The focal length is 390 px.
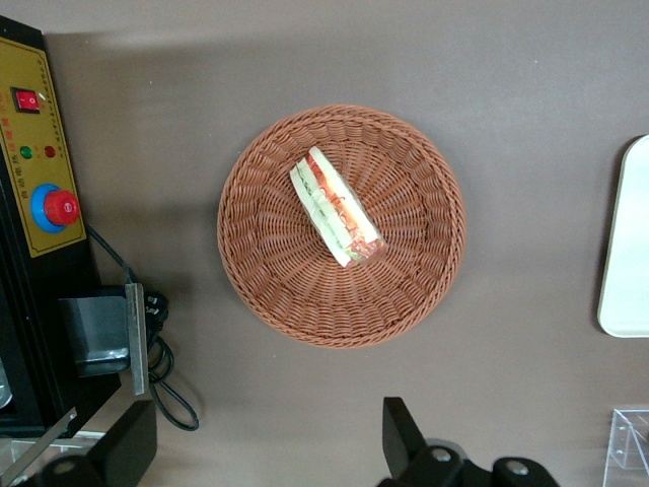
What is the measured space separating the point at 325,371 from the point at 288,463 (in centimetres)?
17.7

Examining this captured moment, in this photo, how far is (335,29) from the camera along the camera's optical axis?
1.498 feet

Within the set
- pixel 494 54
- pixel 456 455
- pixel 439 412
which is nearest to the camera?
pixel 456 455

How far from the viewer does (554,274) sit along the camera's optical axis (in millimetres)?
517

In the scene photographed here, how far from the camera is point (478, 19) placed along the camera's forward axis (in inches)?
17.53

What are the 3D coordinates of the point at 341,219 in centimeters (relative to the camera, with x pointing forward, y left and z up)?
(40.4, -1.4, 3.0)

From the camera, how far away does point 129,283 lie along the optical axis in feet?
1.707

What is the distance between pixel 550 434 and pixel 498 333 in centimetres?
18.8

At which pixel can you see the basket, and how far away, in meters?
(265,275), 0.520 meters

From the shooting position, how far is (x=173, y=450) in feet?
2.066

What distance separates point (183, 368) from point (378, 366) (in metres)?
0.292

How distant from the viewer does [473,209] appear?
1.644 ft

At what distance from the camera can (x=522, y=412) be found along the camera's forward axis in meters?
0.573

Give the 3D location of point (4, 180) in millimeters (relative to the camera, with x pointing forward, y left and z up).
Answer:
(402, 332, 70)

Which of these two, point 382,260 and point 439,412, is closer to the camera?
point 382,260

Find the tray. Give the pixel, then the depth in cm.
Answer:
(629,245), 49.7 cm

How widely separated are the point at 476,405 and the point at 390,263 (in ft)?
0.849

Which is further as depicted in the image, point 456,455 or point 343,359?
point 343,359

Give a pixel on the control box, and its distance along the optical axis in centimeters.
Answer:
(35, 152), 44.7 centimeters

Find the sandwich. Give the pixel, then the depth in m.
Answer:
[337, 208], 0.411 m

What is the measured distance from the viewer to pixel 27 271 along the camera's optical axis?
429 mm
